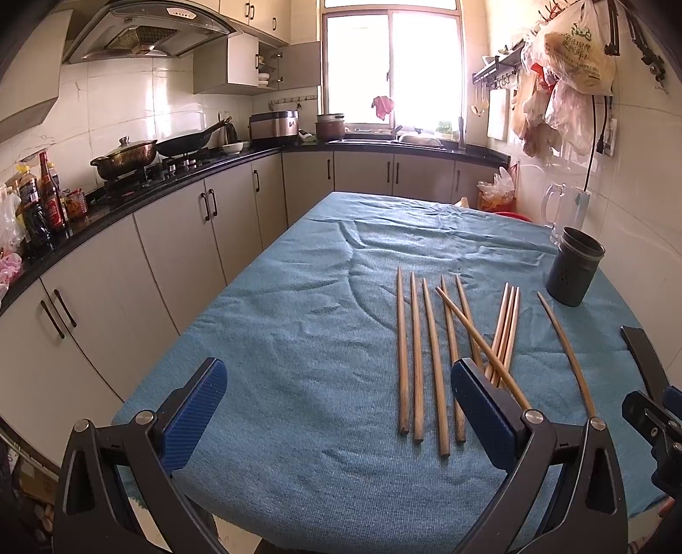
Measured point to point, the surface at <421, 361> and the surface at <121, 377> are 0.983 m apart.
How much farther the surface at <462, 140> is than the surface at <350, 390> from the camera: 1.439 m.
Measured in 3D, the distance from the surface at <493, 481> to the surface at <350, 390> is 0.142 m.
The surface at <269, 363> and the surface at <462, 140> are 2.048 m apart.
